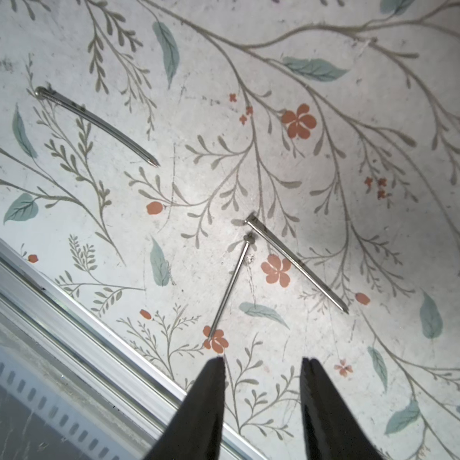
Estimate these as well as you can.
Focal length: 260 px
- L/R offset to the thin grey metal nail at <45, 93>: 4.8 in to the left
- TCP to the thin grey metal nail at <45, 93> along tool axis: 3.7 in
